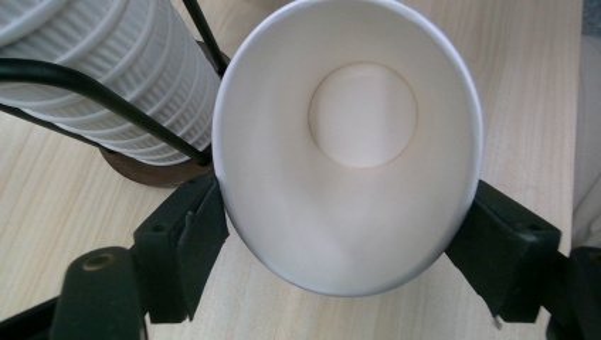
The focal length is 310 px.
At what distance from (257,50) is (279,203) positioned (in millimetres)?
46

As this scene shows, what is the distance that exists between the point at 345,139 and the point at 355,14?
6.2 centimetres

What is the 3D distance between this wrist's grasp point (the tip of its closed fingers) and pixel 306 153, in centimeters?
2.0

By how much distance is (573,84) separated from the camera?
213 mm

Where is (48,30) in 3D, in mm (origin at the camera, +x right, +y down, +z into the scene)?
(-72, -40, 87)

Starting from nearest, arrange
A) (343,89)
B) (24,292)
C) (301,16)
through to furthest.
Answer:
1. (301,16)
2. (343,89)
3. (24,292)

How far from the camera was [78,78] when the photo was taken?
95 mm

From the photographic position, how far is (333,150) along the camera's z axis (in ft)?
0.450

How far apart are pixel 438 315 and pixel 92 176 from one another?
243 mm

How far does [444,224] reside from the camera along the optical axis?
79mm

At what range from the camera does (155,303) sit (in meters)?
0.067

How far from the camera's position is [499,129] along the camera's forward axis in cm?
20.7

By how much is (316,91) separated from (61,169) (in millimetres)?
198

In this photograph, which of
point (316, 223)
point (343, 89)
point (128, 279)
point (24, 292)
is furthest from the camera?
point (24, 292)

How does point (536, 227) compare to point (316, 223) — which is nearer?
point (536, 227)

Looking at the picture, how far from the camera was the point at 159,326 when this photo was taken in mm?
187

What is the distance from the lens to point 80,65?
10.0cm

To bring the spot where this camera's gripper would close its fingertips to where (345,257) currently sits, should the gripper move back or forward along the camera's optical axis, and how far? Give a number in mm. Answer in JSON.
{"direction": "back", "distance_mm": 23}

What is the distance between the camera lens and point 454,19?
231 mm

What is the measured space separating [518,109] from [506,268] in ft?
0.622

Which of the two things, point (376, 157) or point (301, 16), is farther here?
point (376, 157)

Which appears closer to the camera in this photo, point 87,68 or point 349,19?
point 349,19

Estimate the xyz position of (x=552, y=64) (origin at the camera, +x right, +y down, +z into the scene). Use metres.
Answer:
(0.179, -0.076, 0.218)

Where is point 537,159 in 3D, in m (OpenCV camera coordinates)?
(0.156, -0.007, 0.201)

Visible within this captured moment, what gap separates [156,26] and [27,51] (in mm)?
45

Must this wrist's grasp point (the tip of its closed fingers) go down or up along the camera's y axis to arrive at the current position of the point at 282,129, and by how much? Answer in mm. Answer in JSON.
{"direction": "up", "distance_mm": 22}

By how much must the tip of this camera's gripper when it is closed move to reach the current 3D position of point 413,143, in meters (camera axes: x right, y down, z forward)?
(0.035, -0.018, 0.009)
